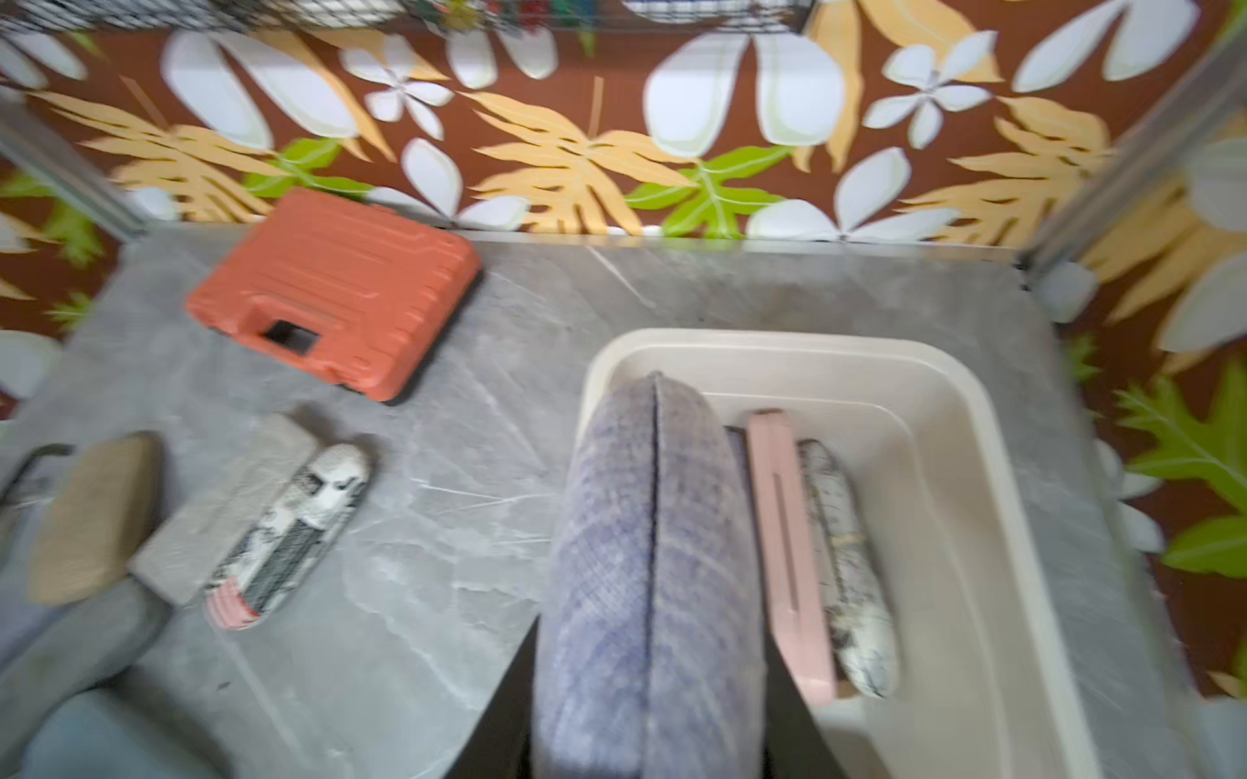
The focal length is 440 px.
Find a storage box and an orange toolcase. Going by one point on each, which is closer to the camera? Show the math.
Storage box: at (981, 715), depth ≈ 21.6 cm
Orange toolcase: at (340, 287), depth ≈ 46.2 cm
Depths: 21.6 < 46.2
Answer: storage box
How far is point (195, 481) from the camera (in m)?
0.443
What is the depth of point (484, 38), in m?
0.398
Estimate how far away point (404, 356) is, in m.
0.433
